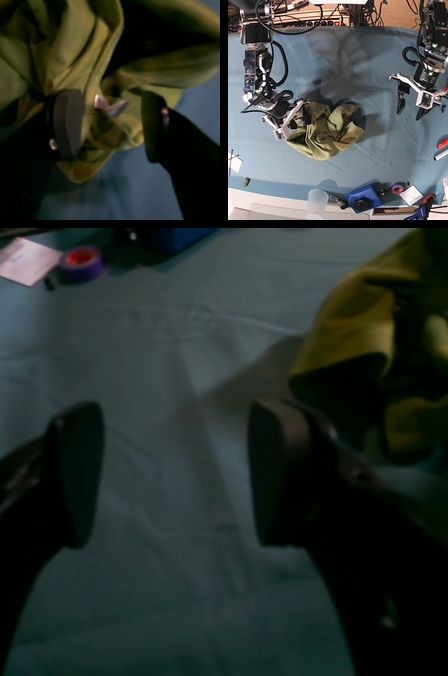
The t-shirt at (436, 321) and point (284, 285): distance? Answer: About 16 cm.
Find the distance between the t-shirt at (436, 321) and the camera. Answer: About 23 cm.
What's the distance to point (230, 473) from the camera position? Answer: About 24 cm.
